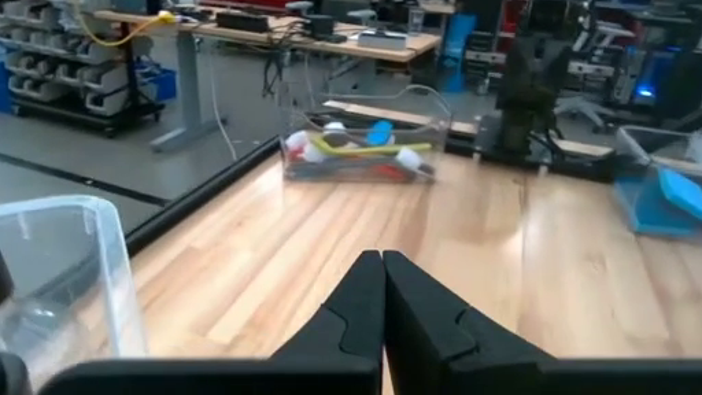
Ranking point (336, 314) and point (45, 22) by depth, the farther comes out as point (45, 22).
From where the picture was taken, point (109, 41) is about 260 cm away.
The distance separating point (289, 354) and point (370, 306) is roughly 2 cm.
Point (370, 306) sits 8 cm from the camera.
Measured point to point, point (45, 22) and point (109, 41) are 41 cm apart.
Point (311, 353) has a depth from the camera of 6 cm.
The z-distance from the camera to point (289, 354) is 6 cm.
Point (39, 342) is at a depth of 28 cm.
